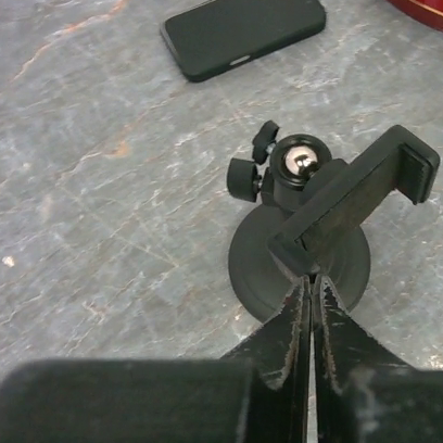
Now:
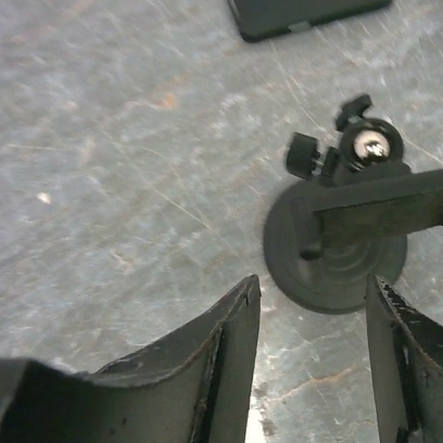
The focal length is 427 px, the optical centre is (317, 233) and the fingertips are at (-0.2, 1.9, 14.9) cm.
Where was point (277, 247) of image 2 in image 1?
[242, 274]
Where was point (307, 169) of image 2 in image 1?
[251, 192]
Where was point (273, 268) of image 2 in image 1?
[241, 296]
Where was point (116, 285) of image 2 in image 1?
[92, 336]
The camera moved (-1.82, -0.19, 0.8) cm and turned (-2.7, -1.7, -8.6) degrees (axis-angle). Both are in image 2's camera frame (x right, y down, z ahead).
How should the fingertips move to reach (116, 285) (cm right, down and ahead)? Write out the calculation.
In image 1: (92, 336)
Lens distortion: small, but the parallax is too slight for a reliable depth
Depth ≈ 32.5 cm
Right of the camera ≈ -15.5 cm
Down from the camera ≈ 4.0 cm
Offset = (right, down, depth) - fingertips = (-15.5, 4.0, 32.5) - (-0.2, 1.9, 14.9) = (-15.3, 2.1, 17.6) cm
Would the fingertips close on that exact spot? no
